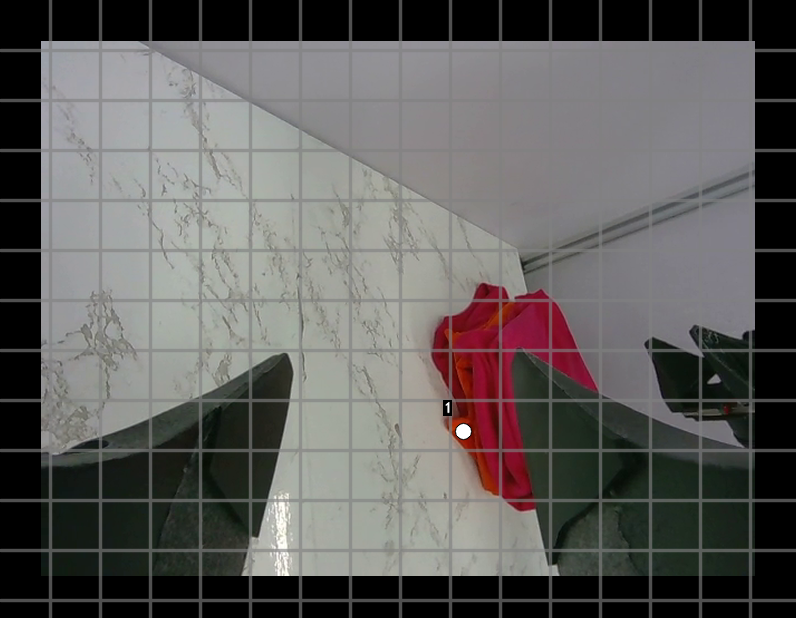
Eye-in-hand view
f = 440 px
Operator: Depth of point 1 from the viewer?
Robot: About 50.7 centimetres.
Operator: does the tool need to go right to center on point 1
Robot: Yes.
